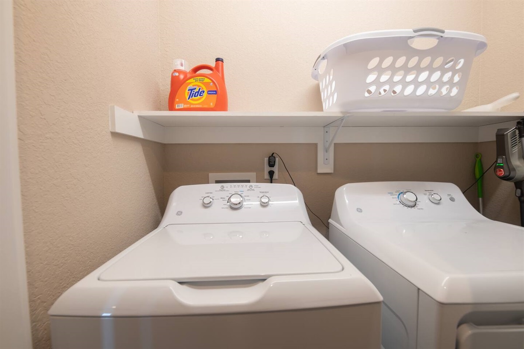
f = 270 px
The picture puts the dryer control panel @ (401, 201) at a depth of 1084 mm.
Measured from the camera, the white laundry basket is 966 mm away.
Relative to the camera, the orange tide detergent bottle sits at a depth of 1123 mm.
